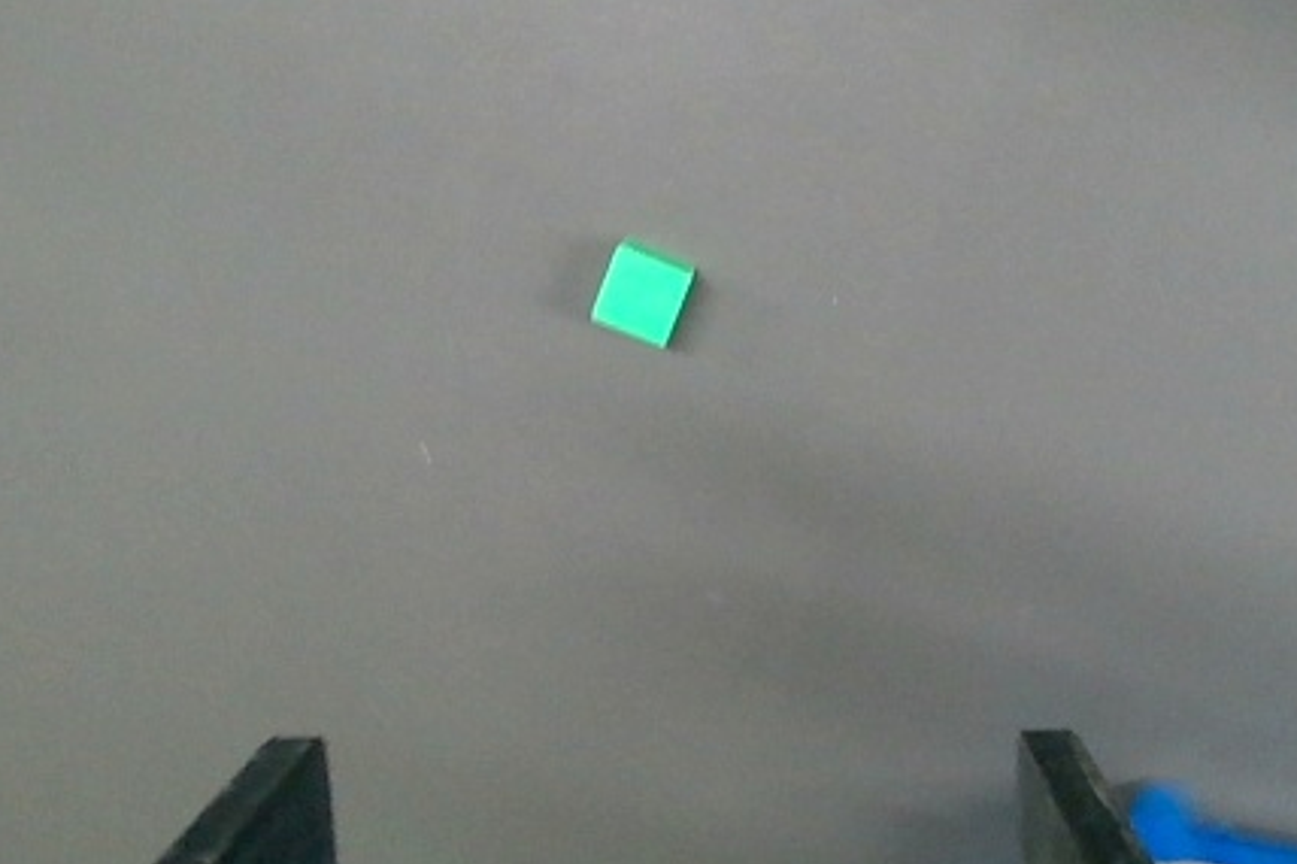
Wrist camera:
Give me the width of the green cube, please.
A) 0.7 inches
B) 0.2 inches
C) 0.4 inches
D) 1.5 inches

D

